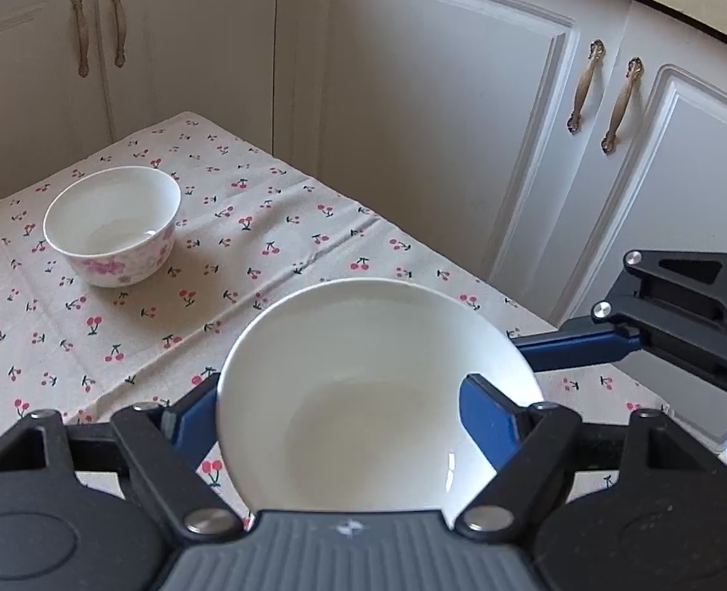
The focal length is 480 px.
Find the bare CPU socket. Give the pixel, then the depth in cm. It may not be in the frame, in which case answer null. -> null
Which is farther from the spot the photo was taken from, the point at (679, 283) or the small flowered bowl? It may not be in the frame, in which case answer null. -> the small flowered bowl
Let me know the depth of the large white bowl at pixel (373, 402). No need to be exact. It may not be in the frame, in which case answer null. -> Around 17 cm.
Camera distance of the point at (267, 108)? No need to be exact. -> It's 96 cm away.
